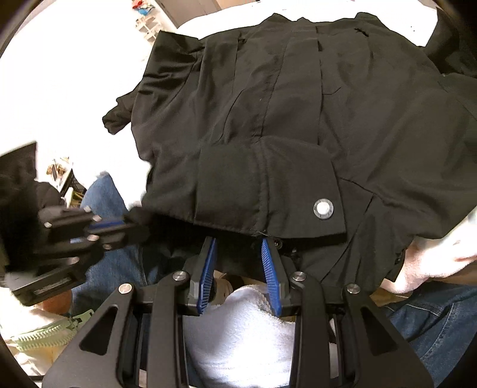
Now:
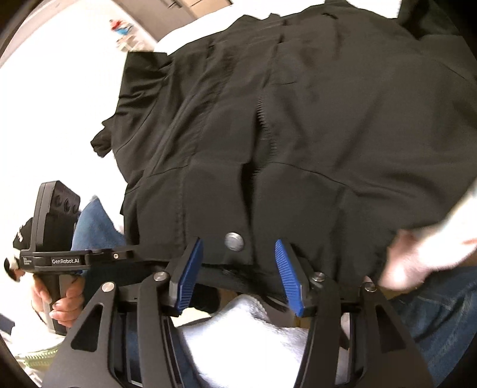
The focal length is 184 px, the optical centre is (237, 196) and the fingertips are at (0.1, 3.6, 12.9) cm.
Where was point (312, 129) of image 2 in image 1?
[349, 144]
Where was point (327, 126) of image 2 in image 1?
[362, 143]
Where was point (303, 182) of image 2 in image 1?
[341, 189]
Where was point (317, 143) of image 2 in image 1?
[353, 156]
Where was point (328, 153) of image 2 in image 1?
[362, 166]
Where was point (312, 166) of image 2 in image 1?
[349, 176]
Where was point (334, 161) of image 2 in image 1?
[366, 174]
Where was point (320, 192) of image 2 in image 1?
[354, 199]
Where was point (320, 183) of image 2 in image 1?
[354, 191]
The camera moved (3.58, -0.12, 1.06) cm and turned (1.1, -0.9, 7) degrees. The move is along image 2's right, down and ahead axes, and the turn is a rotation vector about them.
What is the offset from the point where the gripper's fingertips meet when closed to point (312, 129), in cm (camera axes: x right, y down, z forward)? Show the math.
In image 1: (349, 144)
Lens distortion: too large to triangulate
Depth by eye ≈ 13.6 cm
Right of the camera ≈ 6.2 cm
Down from the camera ≈ -5.5 cm
Offset = (right, down, depth) − fingertips = (6.2, -5.5, 13.6) − (0.1, 3.6, 12.9) = (6.1, -9.1, 0.7) cm
Between the fingers? no
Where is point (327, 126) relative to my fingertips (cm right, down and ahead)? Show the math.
In image 1: (362, 143)
Lens distortion: too large to triangulate
Depth by eye ≈ 13.0 cm
Right of the camera ≈ 7.3 cm
Down from the camera ≈ -5.7 cm
Offset = (right, down, depth) − fingertips = (7.3, -5.7, 13.0) − (0.1, 3.6, 12.9) = (7.2, -9.3, 0.1) cm
Between the fingers? no
